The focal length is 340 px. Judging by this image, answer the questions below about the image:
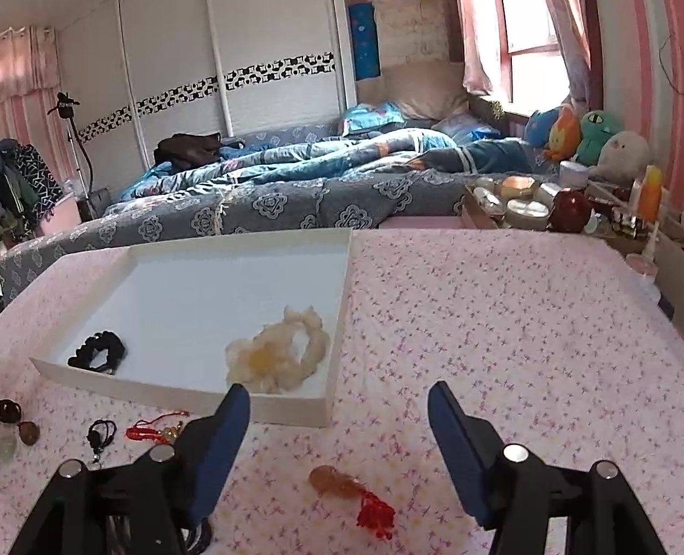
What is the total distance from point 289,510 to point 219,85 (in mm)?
2936

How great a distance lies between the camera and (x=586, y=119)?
2.544ft

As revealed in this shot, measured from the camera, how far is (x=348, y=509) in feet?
0.517

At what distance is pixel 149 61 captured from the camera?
2.191 m

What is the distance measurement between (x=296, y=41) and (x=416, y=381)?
2695 millimetres

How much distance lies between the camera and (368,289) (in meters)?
0.341

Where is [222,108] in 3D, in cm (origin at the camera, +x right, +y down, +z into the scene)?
(-98.2, -142.8, 244.1)

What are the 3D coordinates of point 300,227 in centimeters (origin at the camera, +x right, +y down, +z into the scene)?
(-9.3, -11.3, 74.7)

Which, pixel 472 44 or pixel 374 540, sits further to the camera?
pixel 472 44

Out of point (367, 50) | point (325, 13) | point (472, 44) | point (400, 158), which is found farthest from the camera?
point (367, 50)

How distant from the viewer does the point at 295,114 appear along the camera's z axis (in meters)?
2.431

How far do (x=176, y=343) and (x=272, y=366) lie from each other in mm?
124

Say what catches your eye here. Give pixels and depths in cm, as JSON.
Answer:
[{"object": "cream scrunchie", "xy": [276, 354], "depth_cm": 23.5}, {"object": "amber charm", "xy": [336, 483], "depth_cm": 17.2}]

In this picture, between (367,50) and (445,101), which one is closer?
(445,101)

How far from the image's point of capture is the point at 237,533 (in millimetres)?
144

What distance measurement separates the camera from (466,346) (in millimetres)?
259

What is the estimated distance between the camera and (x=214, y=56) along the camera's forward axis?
219.5 cm

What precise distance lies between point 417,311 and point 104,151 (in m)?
3.678
